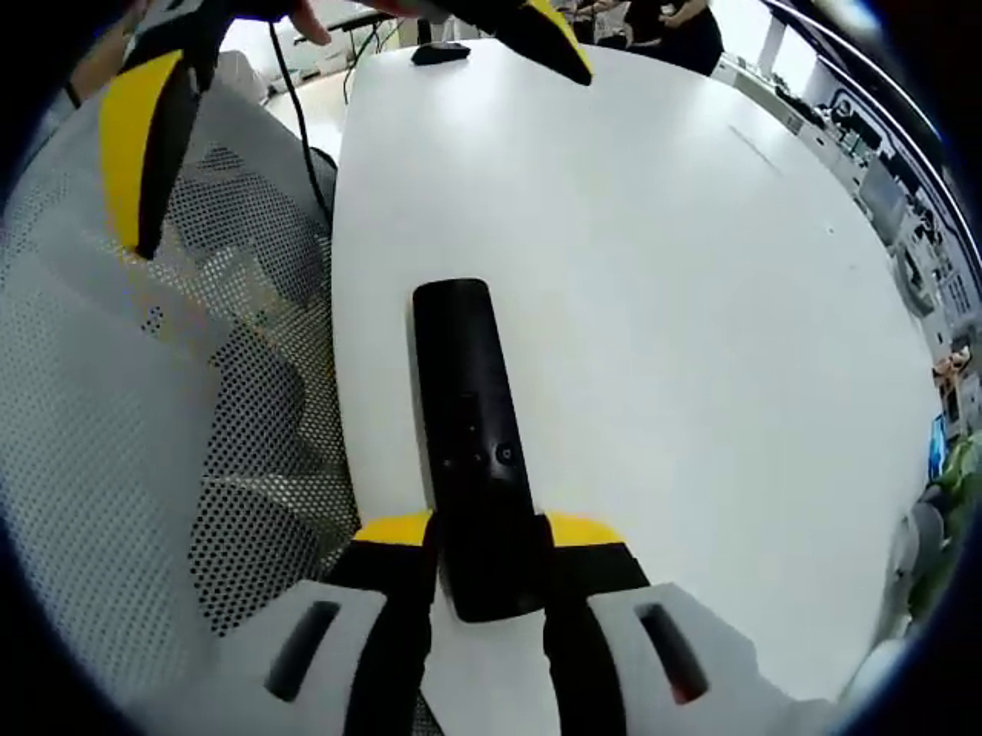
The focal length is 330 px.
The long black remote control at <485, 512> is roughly 1.5 inches across.
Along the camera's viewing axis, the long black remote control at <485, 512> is 4.5 inches out.
